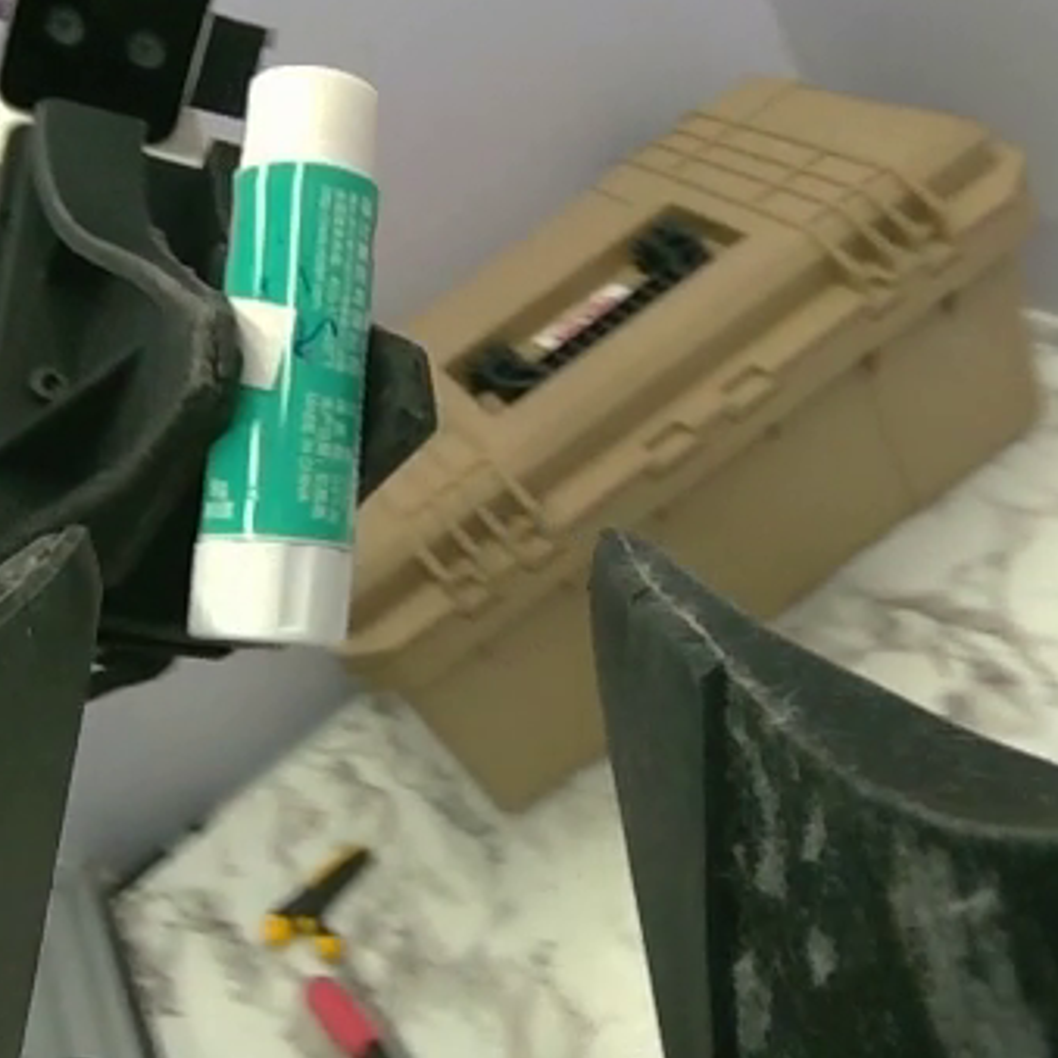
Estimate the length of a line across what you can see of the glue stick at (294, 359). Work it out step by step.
Actual size ≈ 7.3 cm
Opposite edges: (266, 642), (323, 70)
Size in the image = √((323 − 266)² + (642 − 70)²) = 575 px
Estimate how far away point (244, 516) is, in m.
0.142
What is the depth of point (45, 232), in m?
0.225
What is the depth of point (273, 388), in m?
0.145
